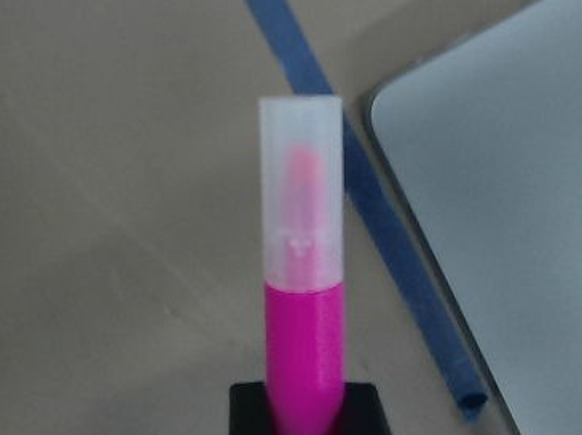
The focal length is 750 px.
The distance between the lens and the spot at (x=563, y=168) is 8.3 in.
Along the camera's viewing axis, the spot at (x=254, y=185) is 7.9 in out.
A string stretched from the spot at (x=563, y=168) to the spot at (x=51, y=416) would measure 6.2 in.
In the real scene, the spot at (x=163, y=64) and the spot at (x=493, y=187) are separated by 3.8 in, point to point.
